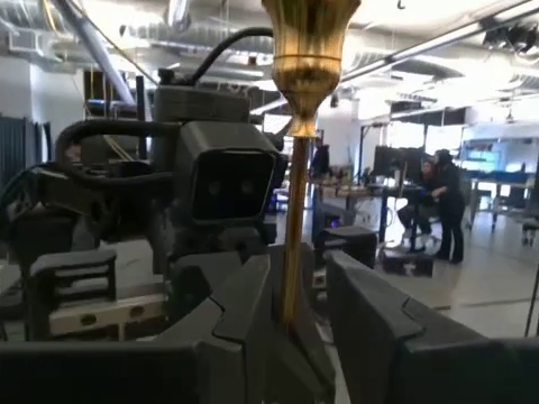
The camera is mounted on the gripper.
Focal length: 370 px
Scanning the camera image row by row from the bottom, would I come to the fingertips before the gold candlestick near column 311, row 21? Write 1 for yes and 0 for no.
1
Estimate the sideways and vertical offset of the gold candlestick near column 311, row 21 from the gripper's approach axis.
right 0.3 cm; up 6.9 cm
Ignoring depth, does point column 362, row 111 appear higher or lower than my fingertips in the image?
higher
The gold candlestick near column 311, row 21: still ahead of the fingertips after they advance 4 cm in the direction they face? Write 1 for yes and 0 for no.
0
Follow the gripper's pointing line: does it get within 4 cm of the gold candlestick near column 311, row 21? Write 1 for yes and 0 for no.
0
